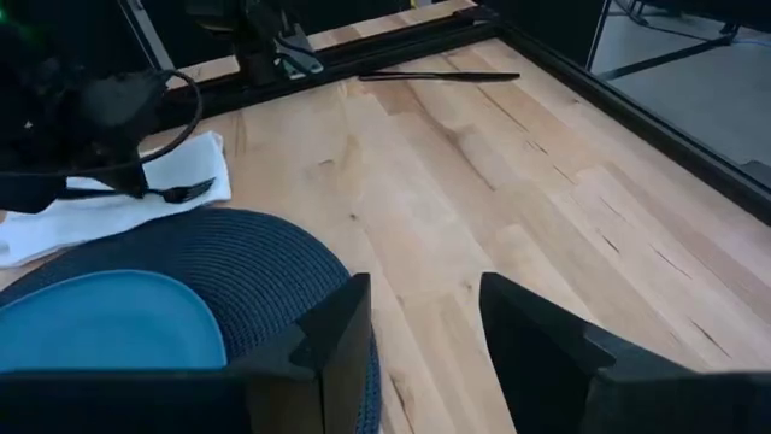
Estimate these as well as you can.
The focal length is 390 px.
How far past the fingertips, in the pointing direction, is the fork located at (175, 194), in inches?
~12.3 in

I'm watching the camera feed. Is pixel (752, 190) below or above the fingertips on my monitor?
Above

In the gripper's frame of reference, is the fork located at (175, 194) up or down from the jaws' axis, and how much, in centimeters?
Down 6.9 cm

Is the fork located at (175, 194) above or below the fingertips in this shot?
Above

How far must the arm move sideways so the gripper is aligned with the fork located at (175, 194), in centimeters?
Left 24.5 cm

